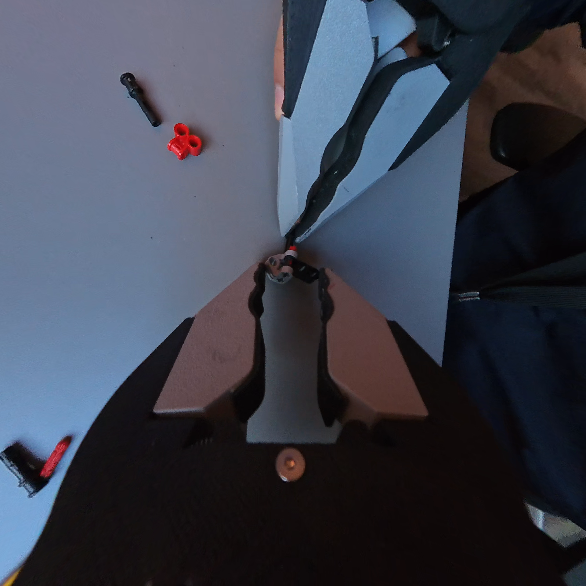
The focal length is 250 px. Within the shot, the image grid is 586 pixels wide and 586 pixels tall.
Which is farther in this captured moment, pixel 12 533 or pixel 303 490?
pixel 12 533

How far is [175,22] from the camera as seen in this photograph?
139 millimetres

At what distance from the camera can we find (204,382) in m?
0.070

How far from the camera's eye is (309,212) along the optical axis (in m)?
0.147

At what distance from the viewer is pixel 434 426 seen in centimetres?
6.0

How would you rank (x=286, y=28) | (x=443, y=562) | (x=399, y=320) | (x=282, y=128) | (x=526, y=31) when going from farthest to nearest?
(x=526, y=31) > (x=399, y=320) > (x=282, y=128) > (x=286, y=28) > (x=443, y=562)

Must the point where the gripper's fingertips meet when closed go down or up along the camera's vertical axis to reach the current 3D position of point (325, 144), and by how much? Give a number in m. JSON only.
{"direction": "up", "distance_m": 0.055}

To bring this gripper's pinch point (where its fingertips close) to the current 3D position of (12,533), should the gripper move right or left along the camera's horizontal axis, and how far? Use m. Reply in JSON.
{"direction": "left", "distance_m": 0.126}

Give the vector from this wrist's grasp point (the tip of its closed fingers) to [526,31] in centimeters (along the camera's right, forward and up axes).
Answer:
(22.1, 8.1, 23.3)

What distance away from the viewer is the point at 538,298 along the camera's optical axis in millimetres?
186

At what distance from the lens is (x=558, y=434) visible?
0.178 m

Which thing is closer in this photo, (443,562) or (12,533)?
(443,562)

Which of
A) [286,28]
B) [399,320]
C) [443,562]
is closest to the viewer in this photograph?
[443,562]

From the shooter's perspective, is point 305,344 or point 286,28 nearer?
point 286,28

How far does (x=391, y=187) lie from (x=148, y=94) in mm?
168

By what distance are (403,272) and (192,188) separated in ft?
0.528

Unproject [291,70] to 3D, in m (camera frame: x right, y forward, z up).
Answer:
(0.000, 0.095, 0.086)

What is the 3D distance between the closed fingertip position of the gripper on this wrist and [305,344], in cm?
5.1

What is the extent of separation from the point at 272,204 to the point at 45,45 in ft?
0.426

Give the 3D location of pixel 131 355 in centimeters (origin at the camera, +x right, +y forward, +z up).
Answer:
(-8.5, 12.9, -3.3)

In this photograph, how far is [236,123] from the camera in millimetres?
151

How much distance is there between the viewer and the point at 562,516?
190mm

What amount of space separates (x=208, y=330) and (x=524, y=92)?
2.188 meters

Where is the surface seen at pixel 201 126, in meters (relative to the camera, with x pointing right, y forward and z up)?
(-0.053, 0.144, 0.097)

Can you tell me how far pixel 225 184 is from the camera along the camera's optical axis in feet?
0.486

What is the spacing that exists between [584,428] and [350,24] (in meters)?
0.272

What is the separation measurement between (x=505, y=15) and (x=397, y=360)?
136mm
